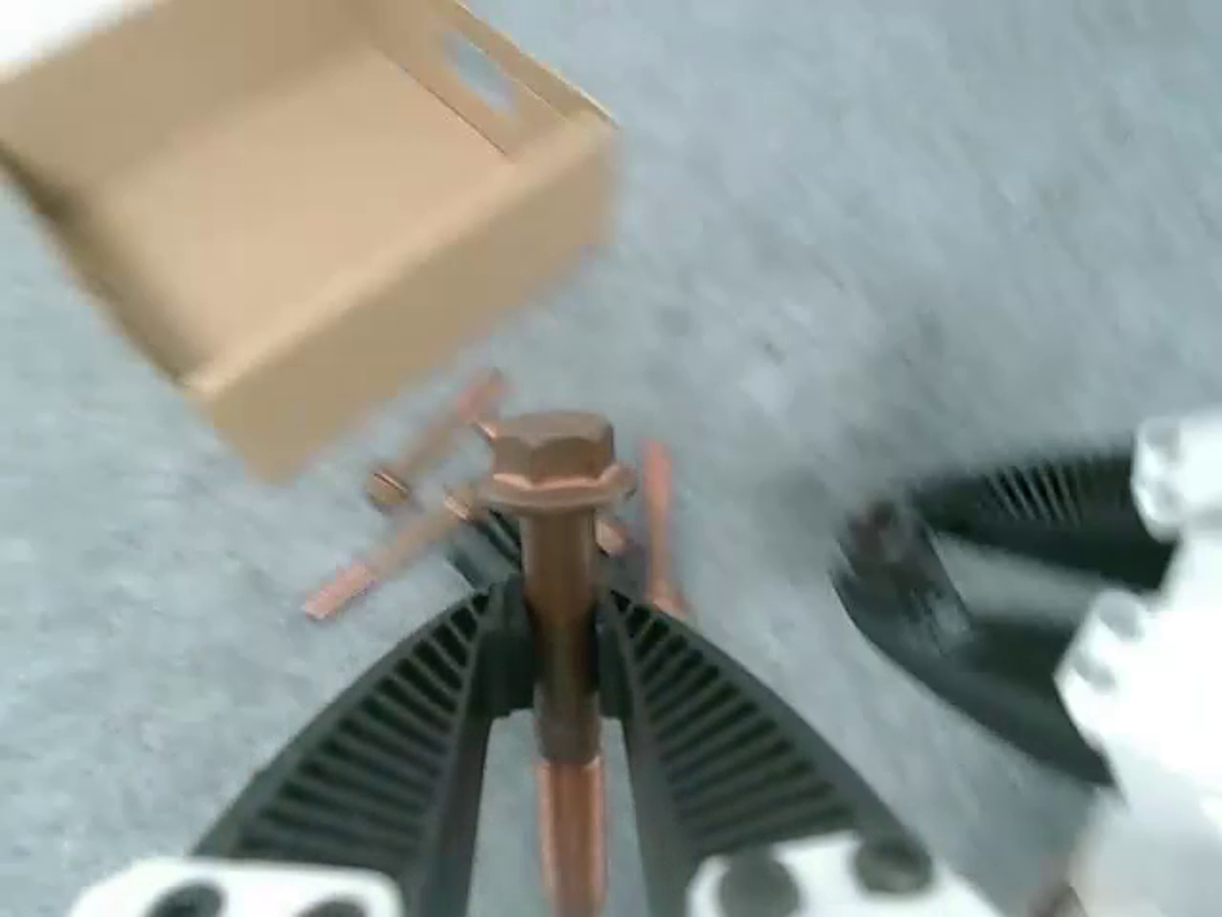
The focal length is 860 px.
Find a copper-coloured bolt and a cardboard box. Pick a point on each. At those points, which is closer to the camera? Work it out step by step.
Copper-coloured bolt: pixel (388, 486), depth ≈ 32.4 cm
Cardboard box: pixel (302, 195), depth ≈ 40.6 cm
Depths: 32.4 < 40.6
Closer: copper-coloured bolt
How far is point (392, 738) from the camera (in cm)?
9.3
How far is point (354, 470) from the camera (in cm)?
34.4
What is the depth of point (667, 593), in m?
0.311
